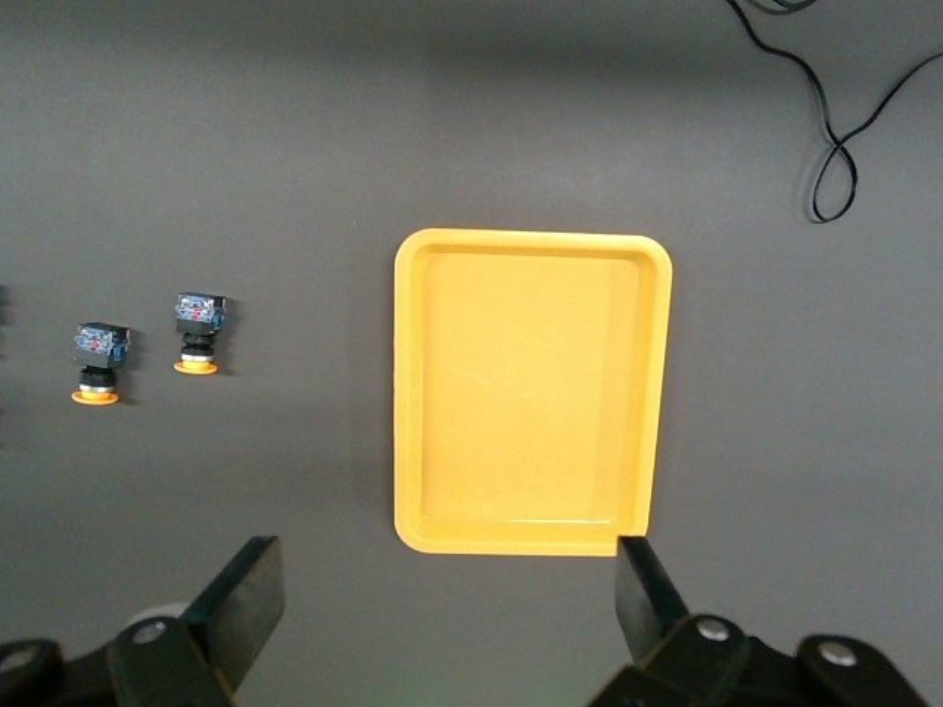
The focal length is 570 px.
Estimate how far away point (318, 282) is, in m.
0.57
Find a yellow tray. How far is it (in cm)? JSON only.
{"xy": [532, 335], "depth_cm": 58.2}
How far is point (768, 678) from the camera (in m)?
0.10
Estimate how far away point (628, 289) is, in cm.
57.5
